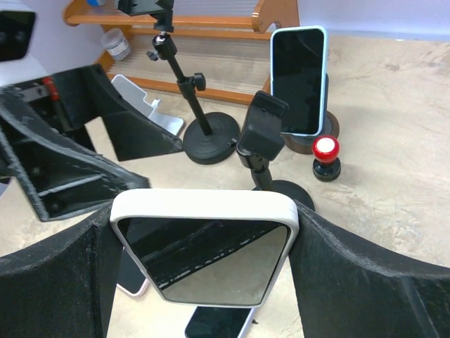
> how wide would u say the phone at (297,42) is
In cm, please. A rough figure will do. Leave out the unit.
8
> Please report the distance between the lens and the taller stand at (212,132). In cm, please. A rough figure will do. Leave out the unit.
57
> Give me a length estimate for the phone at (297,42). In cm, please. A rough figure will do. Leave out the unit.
15
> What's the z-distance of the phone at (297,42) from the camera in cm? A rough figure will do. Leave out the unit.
41
